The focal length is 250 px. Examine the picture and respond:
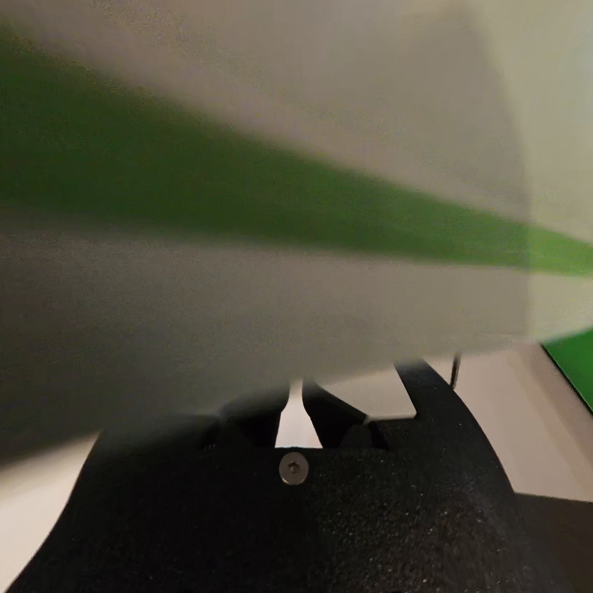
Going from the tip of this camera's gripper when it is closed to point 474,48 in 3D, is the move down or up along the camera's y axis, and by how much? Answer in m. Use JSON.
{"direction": "up", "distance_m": 0.017}

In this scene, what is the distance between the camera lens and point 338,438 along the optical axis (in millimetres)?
71

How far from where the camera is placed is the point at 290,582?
37 mm

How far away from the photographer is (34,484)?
140mm

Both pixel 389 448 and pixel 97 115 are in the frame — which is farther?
pixel 389 448

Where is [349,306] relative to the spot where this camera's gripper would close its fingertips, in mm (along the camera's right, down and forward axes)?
(7, 11, -108)

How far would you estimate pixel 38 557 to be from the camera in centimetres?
4.2

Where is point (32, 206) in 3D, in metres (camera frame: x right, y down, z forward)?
(-0.022, -0.008, 0.021)

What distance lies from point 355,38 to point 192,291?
29 mm

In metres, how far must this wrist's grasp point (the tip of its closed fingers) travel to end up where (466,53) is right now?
0.119

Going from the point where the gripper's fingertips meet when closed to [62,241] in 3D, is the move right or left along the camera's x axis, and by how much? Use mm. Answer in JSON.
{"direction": "left", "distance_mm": 21}

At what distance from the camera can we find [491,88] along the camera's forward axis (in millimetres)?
28

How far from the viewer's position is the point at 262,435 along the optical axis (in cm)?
14.0

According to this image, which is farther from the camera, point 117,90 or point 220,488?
point 220,488

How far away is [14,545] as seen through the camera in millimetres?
122

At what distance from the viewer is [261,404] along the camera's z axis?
6.8 cm

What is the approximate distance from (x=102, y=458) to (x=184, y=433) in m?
0.017

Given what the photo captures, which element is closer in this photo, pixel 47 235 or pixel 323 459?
pixel 47 235

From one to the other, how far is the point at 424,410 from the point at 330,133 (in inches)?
2.64

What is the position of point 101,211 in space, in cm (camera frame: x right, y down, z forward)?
(-1.8, -0.8, 2.2)

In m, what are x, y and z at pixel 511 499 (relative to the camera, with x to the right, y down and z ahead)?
(0.042, 0.040, 0.049)

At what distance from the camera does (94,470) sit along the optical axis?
0.052 meters

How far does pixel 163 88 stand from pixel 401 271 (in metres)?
0.033
